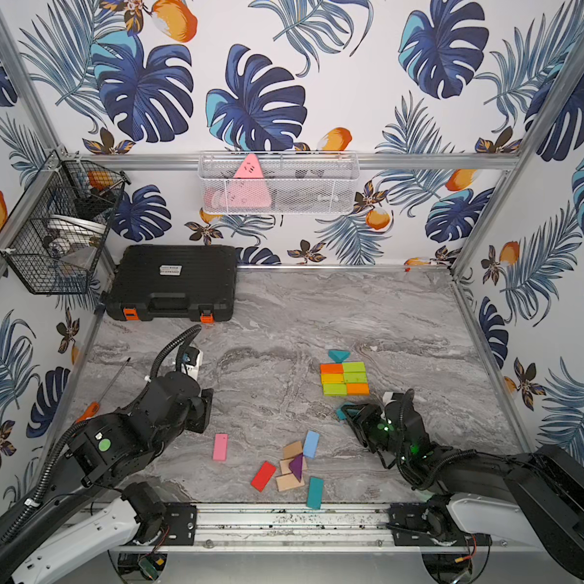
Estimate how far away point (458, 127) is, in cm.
90.8
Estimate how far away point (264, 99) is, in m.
0.84
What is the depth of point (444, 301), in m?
1.16
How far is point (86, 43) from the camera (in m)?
0.76
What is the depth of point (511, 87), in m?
0.83
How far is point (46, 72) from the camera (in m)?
0.80
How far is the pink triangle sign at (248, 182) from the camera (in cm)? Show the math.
Edges: (248, 155), (248, 209)
Physical size ≈ 13.1 cm
Size in pixels = 209 − 155 = 54 px
Focal length ≈ 360 px
Distance from the camera = focal length × physical size / size in pixels = 360 × 13.1 / 54 = 87.3 cm
